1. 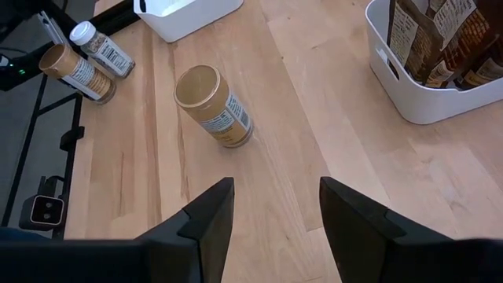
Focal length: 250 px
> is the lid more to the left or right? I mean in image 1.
left
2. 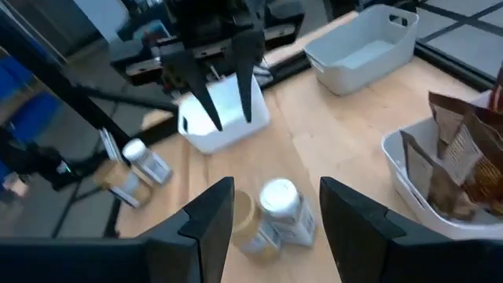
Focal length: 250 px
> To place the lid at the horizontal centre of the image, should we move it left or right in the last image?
right
